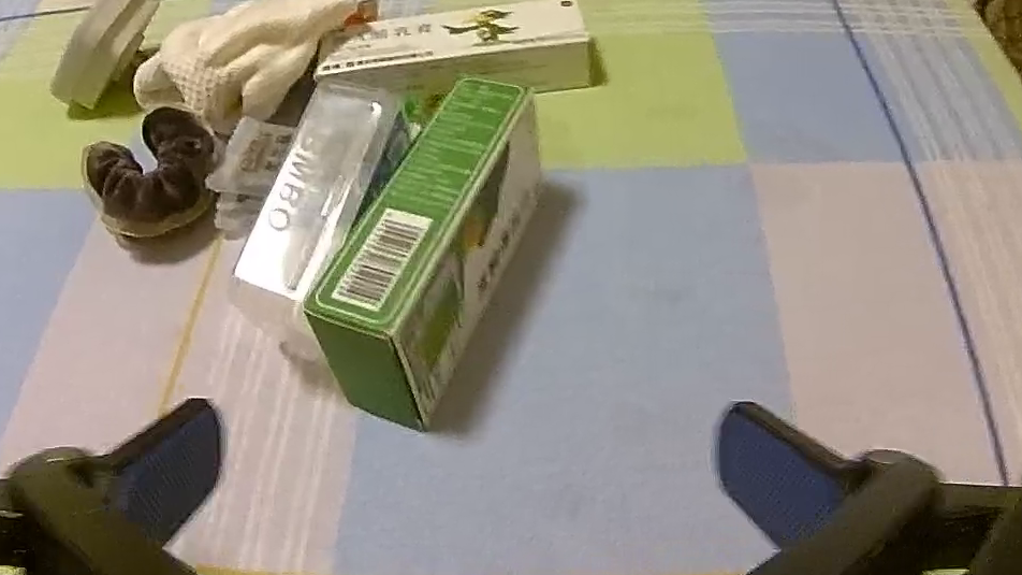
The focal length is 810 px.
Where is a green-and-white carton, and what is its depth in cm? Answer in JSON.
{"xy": [396, 305], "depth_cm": 24.5}
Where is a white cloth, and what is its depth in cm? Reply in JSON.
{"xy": [230, 67], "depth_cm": 34.4}
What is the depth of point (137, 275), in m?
0.325
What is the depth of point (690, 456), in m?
0.250
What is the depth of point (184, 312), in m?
0.309
